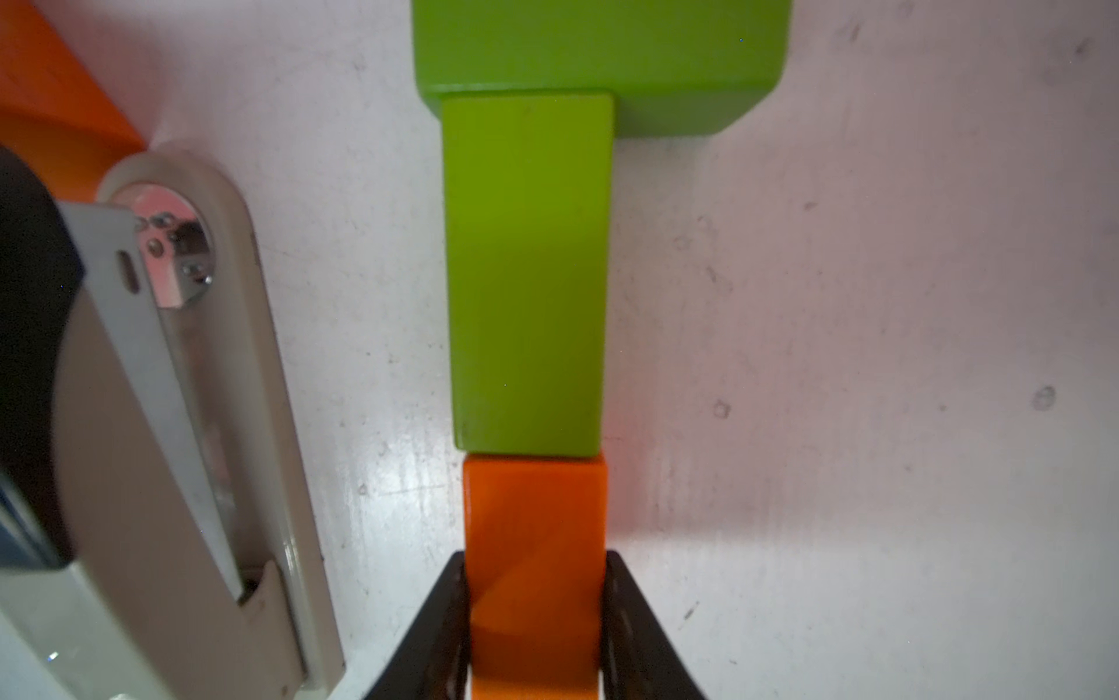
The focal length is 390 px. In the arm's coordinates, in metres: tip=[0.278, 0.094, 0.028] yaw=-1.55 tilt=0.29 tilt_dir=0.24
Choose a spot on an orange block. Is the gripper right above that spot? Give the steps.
Orange block: at (535, 503)
Where the gripper would land: (545, 573)
Gap right in the picture ≈ -0.002 m
Gap up in the picture ≈ 0.023 m
Picture right, in the arm's axes = (cos(yaw), sin(yaw)) = (cos(-1.55), sin(-1.55)) = (0.021, -1.000)
Picture up, in the arm's axes = (-sin(yaw), cos(yaw)) = (1.000, 0.021)
Move = gap right × picture right + gap up × picture up = -0.002 × (0.021, -1.000) + 0.023 × (1.000, 0.021) = (0.023, 0.002) m
Target = tip + move = (0.278, 0.094) + (0.023, 0.002) = (0.301, 0.096) m
Length of the move = √(0.023² + 0.002²) = 0.023 m
Lined up (within 0.02 m)? 0.023 ≥ 0.02, so no
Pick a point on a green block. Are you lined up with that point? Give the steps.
Green block: at (526, 273)
Where the gripper would land: (545, 573)
Gap right in the picture ≈ -0.004 m
Gap up in the picture ≈ 0.066 m
Picture right, in the arm's axes = (cos(yaw), sin(yaw)) = (cos(-1.55), sin(-1.55)) = (0.021, -1.000)
Picture up, in the arm's axes = (-sin(yaw), cos(yaw)) = (1.000, 0.021)
Move = gap right × picture right + gap up × picture up = -0.004 × (0.021, -1.000) + 0.066 × (1.000, 0.021) = (0.066, 0.005) m
Target = tip + move = (0.278, 0.094) + (0.066, 0.005) = (0.344, 0.099) m
Length of the move = √(0.066² + 0.005²) = 0.066 m
Lined up (within 0.02 m)? 0.066 ≥ 0.02, so no
